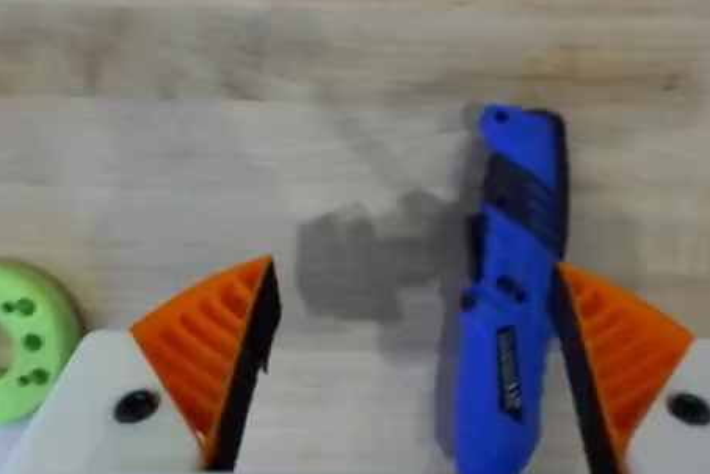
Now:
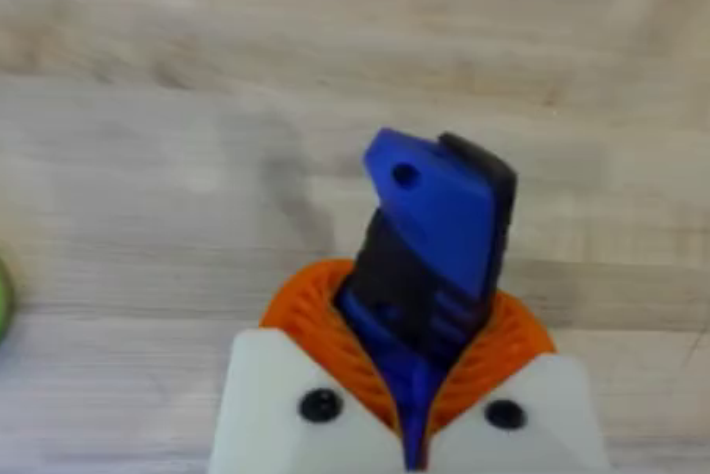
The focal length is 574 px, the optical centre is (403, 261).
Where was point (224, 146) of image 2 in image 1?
[298, 161]
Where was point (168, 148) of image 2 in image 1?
[238, 166]
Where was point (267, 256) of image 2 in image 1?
[349, 280]
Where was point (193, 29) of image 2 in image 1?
[258, 30]
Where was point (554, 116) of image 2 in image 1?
[674, 104]
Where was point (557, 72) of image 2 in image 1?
[678, 51]
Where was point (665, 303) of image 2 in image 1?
out of view
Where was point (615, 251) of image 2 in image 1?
out of view
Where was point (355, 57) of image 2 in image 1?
[439, 49]
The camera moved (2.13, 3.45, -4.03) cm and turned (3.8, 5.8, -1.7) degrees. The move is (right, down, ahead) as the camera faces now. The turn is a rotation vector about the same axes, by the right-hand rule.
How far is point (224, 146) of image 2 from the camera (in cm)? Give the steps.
Match in image 1: (298, 161)
Lens distortion: small
Corrected for the turn = (298, 161) rotated by (-3.8, -5.8, 1.7) degrees = (240, 194)
Parallax in y = 194 - 146 = 48 px
Pixels from centre = 194 - 261 = -67 px
Depth = (focal length · move down - pixels from centre · move ahead) / parallax = (574 · 3.45 - (-67) · (-4.03)) / 48 = (1980.3 - 270.01) / 48 = 1710.29 / 48 = 35.6 cm
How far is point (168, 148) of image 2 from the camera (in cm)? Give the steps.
Match in image 1: (238, 166)
Lens distortion: small
Corrected for the turn = (238, 166) rotated by (-3.8, -5.8, 1.7) degrees = (177, 196)
Parallax in y = 196 - 148 = 48 px
Pixels from centre = 196 - 261 = -65 px
Depth = (focal length · move down - pixels from centre · move ahead) / parallax = (574 · 3.45 - (-65) · (-4.03)) / 48 = (1980.3 - 261.95) / 48 = 1718.35 / 48 = 35.8 cm
